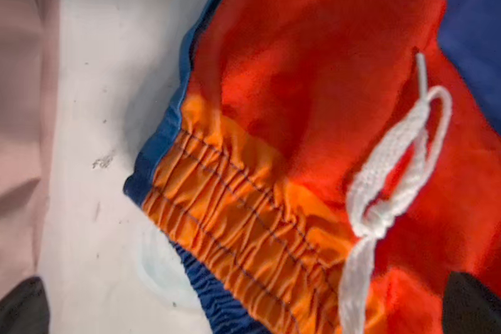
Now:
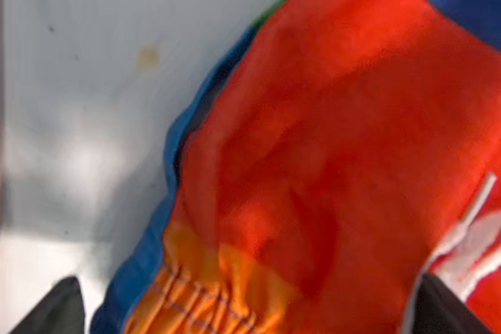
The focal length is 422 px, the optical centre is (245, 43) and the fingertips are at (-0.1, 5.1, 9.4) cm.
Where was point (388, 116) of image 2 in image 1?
[344, 22]
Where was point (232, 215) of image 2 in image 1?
[231, 95]
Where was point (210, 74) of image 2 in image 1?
out of view
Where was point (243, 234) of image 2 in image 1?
[238, 113]
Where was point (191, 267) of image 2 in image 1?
[202, 128]
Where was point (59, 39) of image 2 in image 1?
out of view
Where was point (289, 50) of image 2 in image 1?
out of view
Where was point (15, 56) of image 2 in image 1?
out of view
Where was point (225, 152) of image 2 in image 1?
[227, 42]
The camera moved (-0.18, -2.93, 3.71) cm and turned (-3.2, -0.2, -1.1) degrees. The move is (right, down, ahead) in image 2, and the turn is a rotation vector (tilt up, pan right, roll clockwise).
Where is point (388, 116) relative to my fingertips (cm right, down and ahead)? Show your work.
In image 1: (344, 22)
Lens distortion: small
Corrected for the turn = (344, 22) rotated by (3.2, 0.2, 1.1) degrees = (347, 0)
Disparity in y = 0 - 116 = -116 px
Pixels from centre = 0 - 43 = -43 px
Depth = (focal length × move down - pixels from centre × move ahead) / disparity = (422 × (-2.93) - (-43) × 3.71) / (-116) = (-1236.46 - (-159.53)) / (-116) = -1076.93 / (-116) = 9.3 cm
Right of the camera = (x - centre x) × depth / focal length = (388 - 245) × 9.3 / 422 = 3.2 cm
Down from the camera = (y - centre y) × depth / focal length = (116 - 43) × 9.3 / 422 = 1.6 cm
Offset = (right, down, depth) - fingertips = (3.2, 1.6, 9.3) - (-0.1, 5.1, 9.4) = (3.3, -3.5, -0.1) cm
Between the fingers? no
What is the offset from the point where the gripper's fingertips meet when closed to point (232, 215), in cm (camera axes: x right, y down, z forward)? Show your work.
In image 1: (231, 95)
Lens distortion: small
Corrected for the turn = (231, 95) rotated by (3.2, 0.2, 1.1) degrees = (232, 71)
Disparity in y = 71 - 215 = -144 px
Pixels from centre = 71 - 43 = 28 px
Depth = (focal length × move down - pixels from centre × move ahead) / disparity = (422 × (-2.93) - 28 × 3.71) / (-144) = (-1236.46 - 103.88) / (-144) = -1340.34 / (-144) = 9.3 cm
Right of the camera ≈ -0.3 cm
Down from the camera ≈ 3.5 cm
Offset = (right, down, depth) - fingertips = (-0.3, 3.5, 9.3) - (-0.1, 5.1, 9.4) = (-0.2, -1.6, -0.1) cm
Between the fingers? maybe
